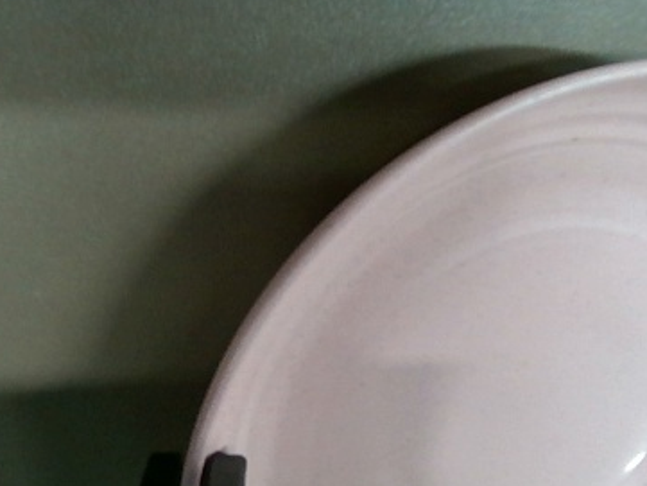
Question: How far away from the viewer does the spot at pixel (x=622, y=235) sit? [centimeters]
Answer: Approx. 17.2 cm.

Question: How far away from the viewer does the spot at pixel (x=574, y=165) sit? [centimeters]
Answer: Approx. 15.7 cm.

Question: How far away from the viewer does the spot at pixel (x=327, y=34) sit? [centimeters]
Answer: Approx. 13.3 cm.

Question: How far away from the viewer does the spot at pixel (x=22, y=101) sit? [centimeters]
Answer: Approx. 11.8 cm.

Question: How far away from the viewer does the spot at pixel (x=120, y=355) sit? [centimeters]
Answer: Approx. 14.4 cm.

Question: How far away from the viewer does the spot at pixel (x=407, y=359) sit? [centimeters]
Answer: Approx. 16.7 cm.

